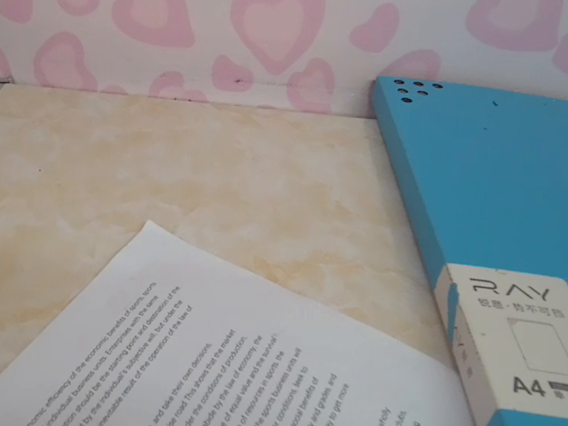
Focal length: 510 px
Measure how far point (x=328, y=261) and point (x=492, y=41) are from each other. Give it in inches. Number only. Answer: 9.7
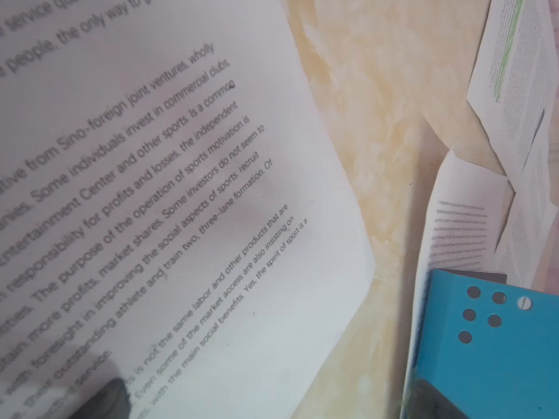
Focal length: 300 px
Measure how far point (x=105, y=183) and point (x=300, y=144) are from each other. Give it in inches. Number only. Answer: 3.2
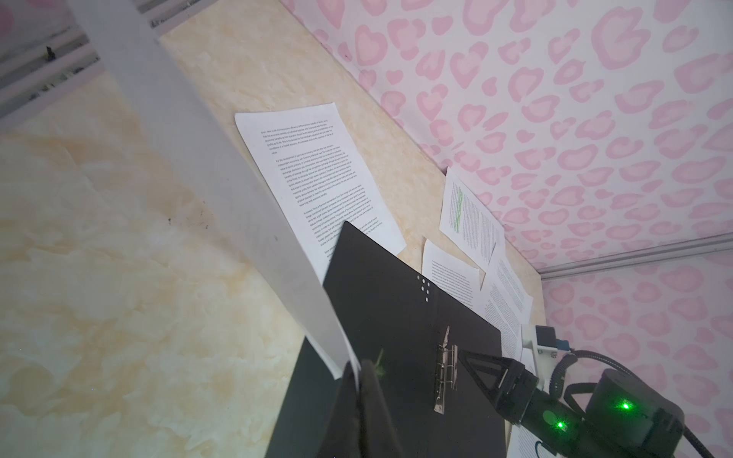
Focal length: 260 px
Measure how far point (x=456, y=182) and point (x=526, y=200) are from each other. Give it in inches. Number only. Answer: 8.1
